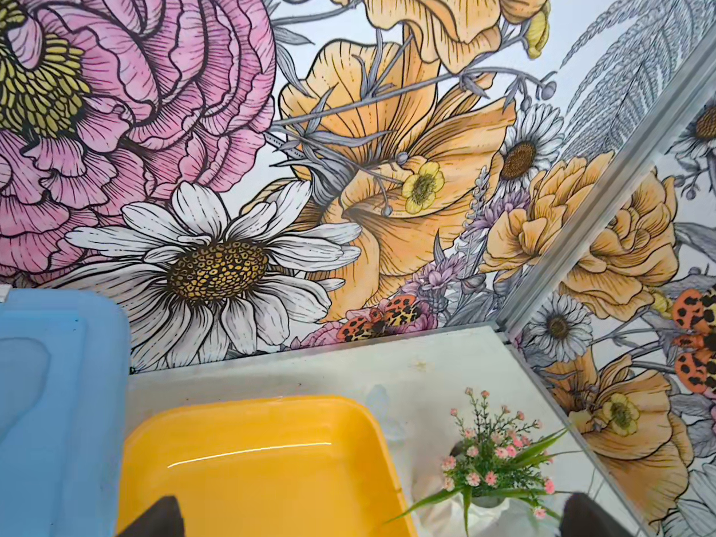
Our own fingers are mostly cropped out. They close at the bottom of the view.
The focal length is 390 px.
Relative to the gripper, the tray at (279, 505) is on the left.
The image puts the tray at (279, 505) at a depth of 0.402 m.
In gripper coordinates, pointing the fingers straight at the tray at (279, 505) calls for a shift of 0.103 m to the left and 0.272 m down.
